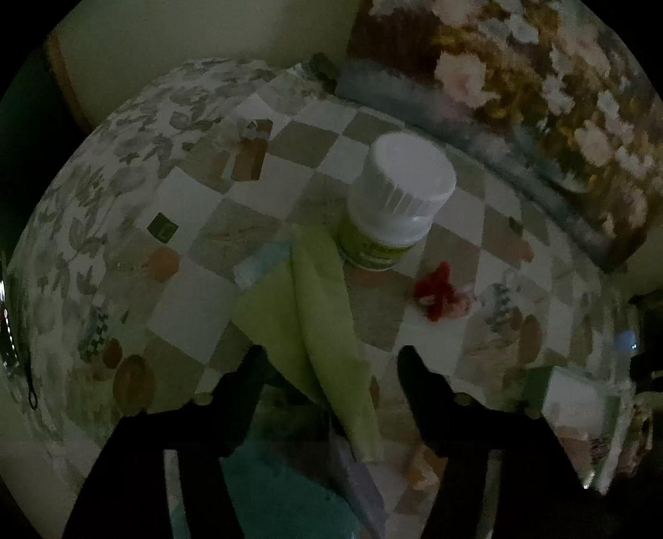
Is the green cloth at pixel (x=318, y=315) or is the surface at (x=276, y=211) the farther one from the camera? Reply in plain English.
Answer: In this photo, of the green cloth at pixel (x=318, y=315) and the surface at (x=276, y=211), the more distant one is the surface at (x=276, y=211).
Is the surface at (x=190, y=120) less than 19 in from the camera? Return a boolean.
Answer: True
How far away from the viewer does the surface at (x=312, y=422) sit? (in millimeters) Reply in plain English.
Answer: The distance between the lens and the surface at (x=312, y=422) is 169 mm.
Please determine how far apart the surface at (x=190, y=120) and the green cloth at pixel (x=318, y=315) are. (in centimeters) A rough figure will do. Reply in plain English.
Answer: The estimated distance from the green cloth at pixel (x=318, y=315) to the surface at (x=190, y=120) is 31 cm.
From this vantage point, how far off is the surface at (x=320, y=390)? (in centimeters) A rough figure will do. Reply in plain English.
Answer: Relative to the camera, the surface at (x=320, y=390) sits at a depth of 15 cm.
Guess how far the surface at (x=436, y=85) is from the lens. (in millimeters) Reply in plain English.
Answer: The depth of the surface at (x=436, y=85) is 224 mm.
